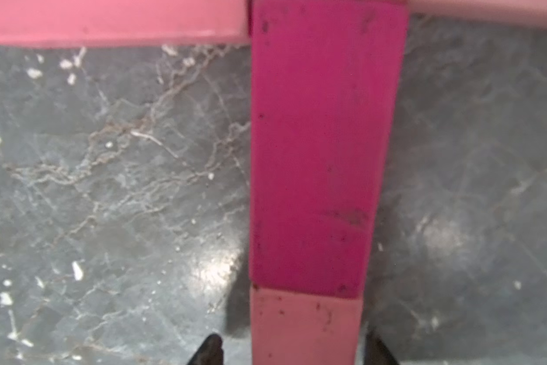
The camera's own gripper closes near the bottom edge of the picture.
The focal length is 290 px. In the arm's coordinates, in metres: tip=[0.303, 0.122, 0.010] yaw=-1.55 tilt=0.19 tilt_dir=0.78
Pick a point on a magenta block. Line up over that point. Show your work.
Magenta block: at (320, 146)
Spot straight below the gripper: (299, 349)
Error right in the picture ≈ 0.005 m
Error up in the picture ≈ 0.066 m
Picture right, in the arm's axes = (cos(yaw), sin(yaw)) = (cos(-1.55), sin(-1.55)) = (0.021, -1.000)
Picture up, in the arm's axes = (-sin(yaw), cos(yaw)) = (1.000, 0.021)
Move = error right × picture right + error up × picture up = 0.005 × (0.021, -1.000) + 0.066 × (1.000, 0.021) = (0.066, -0.004) m
Target = tip + move = (0.303, 0.122) + (0.066, -0.004) = (0.369, 0.118) m
Length of the move = √(0.066² + (-0.004)²) = 0.066 m
Lined up to begin with (within 0.02 m)? 0.066 ≥ 0.02, so no
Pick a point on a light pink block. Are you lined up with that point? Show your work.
Light pink block: at (301, 364)
Spot straight below the gripper: (299, 349)
Error right in the picture ≈ 0.002 m
Error up in the picture ≈ 0.009 m (measured parallel to the ground, though from here the point appears below the landing spot)
Picture right, in the arm's axes = (cos(yaw), sin(yaw)) = (cos(-1.55), sin(-1.55)) = (0.021, -1.000)
Picture up, in the arm's axes = (-sin(yaw), cos(yaw)) = (1.000, 0.021)
Move = error right × picture right + error up × picture up = 0.002 × (0.021, -1.000) + 0.009 × (1.000, 0.021) = (0.009, -0.002) m
Target = tip + move = (0.303, 0.122) + (0.009, -0.002) = (0.312, 0.120) m
Length of the move = √(0.009² + (-0.002)²) = 0.009 m
Lined up (within 0.02 m)? 0.009 < 0.02, so yes
